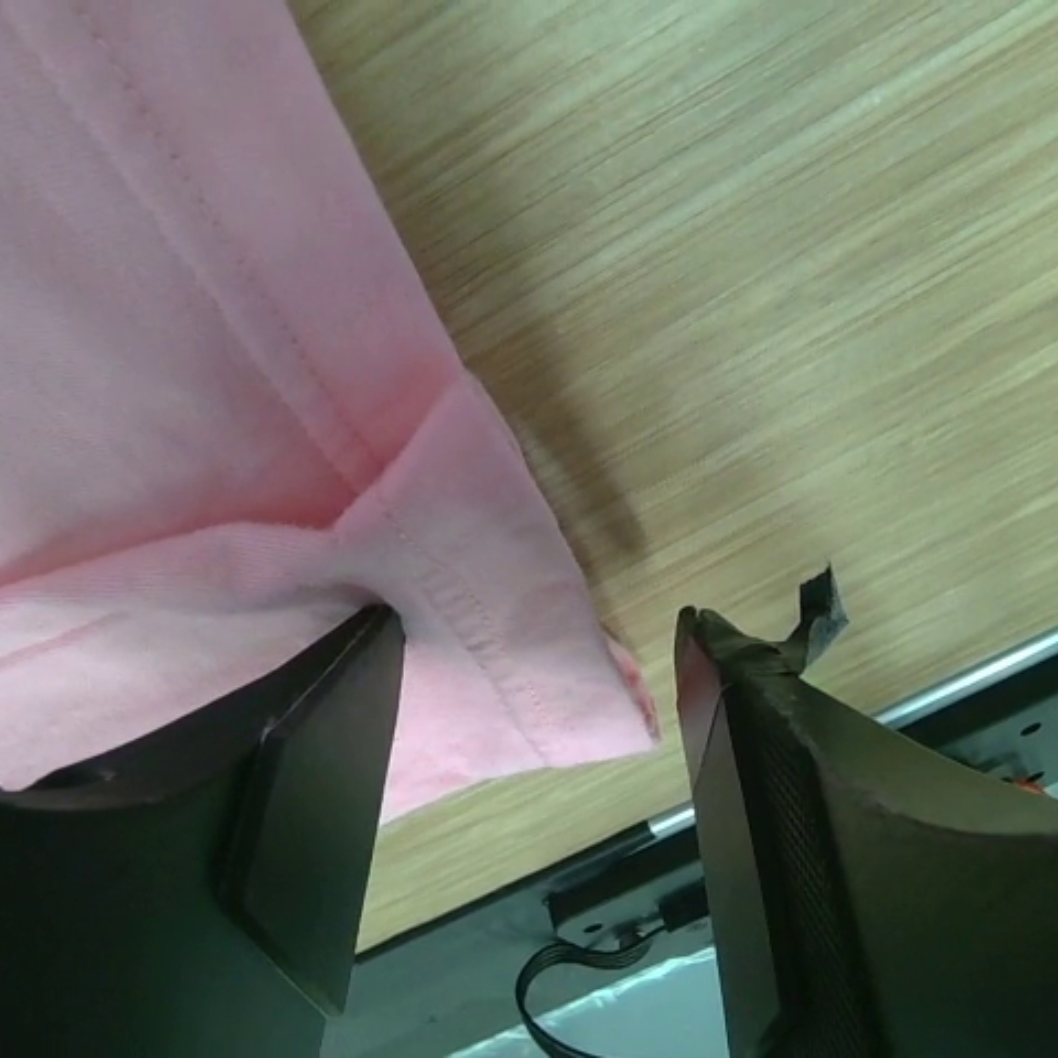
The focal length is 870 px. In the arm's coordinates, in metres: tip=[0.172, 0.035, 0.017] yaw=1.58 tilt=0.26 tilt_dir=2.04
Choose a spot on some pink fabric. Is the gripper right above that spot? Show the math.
Pink fabric: pixel (168, 419)
Spot straight below the gripper: (532, 621)
Gap right in the image ≈ -0.049 m
Gap up in the image ≈ 0.046 m
Image right, in the arm's axes = (cos(yaw), sin(yaw)) = (cos(1.58), sin(1.58)) = (-0.009, 1.000)
Image up, in the arm's axes = (-sin(yaw), cos(yaw)) = (-1.000, -0.009)
Move = gap right × image right + gap up × image up = -0.049 × (-0.009, 1.000) + 0.046 × (-1.000, -0.009) = (-0.046, -0.049) m
Target = tip + move = (0.172, 0.035) + (-0.046, -0.049) = (0.126, -0.014) m
Length of the move = √((-0.046)² + (-0.049)²) = 0.067 m
Lined up (within 0.02 m)? 0.067 ≥ 0.02, so no
